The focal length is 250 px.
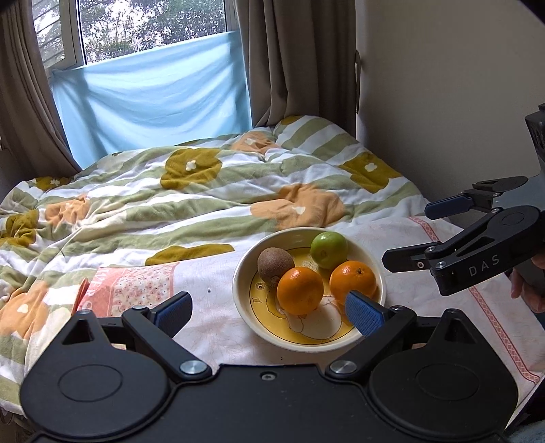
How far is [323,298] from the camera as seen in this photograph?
33.5 centimetres

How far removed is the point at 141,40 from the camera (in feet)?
3.19

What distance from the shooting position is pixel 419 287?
338mm

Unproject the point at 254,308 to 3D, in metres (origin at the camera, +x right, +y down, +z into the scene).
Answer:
(-0.018, 0.095, 0.330)

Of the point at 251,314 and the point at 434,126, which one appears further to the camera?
the point at 434,126

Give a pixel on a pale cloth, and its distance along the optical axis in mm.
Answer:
(218, 306), 342 mm

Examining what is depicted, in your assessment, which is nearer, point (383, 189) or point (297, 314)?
point (297, 314)

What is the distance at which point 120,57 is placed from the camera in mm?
980

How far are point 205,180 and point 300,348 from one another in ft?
2.48

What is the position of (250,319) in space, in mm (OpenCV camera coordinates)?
(-22, 99, 291)

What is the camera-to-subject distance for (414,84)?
0.83 metres

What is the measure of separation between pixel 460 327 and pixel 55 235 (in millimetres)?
1149

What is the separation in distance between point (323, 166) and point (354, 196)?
17.1 centimetres

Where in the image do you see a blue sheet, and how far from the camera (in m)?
[153, 99], 1.215 m

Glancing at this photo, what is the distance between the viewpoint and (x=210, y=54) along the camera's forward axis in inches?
44.74

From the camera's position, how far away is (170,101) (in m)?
1.25

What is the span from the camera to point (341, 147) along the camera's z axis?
103.2cm

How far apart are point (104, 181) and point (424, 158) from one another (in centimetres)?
148.8
